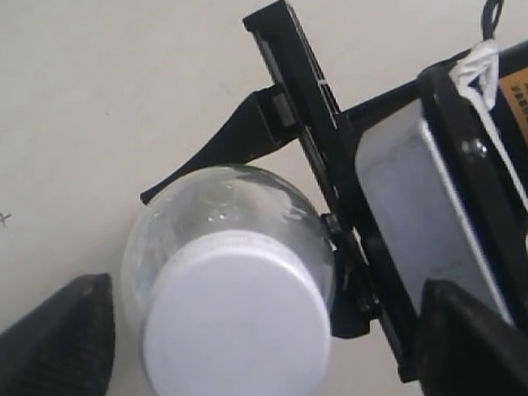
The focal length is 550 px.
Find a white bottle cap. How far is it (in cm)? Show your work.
Position in the image: (237, 339)
Endpoints: (146, 323), (330, 343)
Apparent size = √((330 − 146)² + (343 − 323)²) = 185 px
Physical size ≈ 3.5 cm
Depth = focal length × physical size / apparent size = 550 × 3.5 / 185 = 10.4 cm
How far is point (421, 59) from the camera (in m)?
0.36
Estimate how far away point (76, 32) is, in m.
0.32
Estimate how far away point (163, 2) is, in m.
0.33
